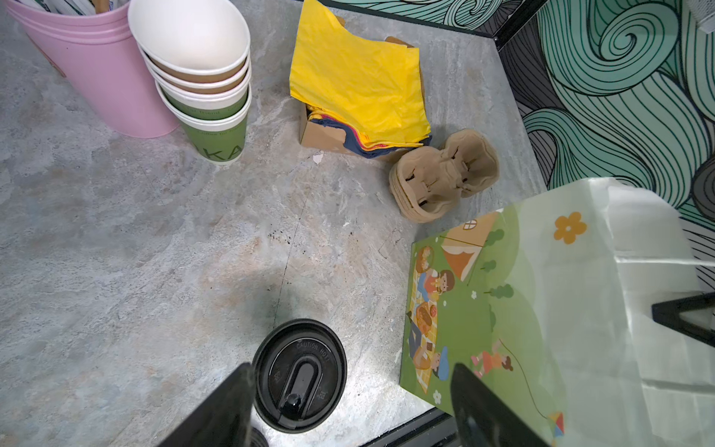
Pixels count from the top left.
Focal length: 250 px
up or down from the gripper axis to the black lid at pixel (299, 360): down
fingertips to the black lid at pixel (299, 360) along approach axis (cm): 8.6
